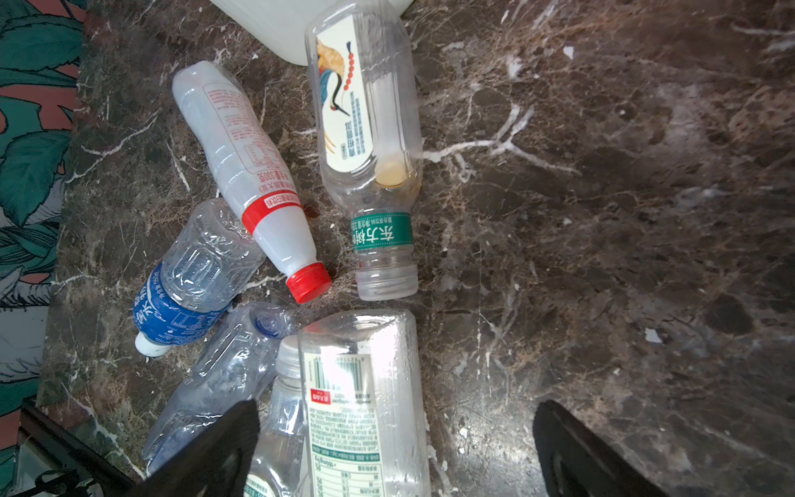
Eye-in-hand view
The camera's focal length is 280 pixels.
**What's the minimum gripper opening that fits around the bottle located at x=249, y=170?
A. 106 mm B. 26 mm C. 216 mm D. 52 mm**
D

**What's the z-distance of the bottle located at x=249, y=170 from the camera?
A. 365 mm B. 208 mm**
B

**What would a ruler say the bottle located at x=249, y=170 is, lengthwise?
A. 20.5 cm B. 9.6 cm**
A

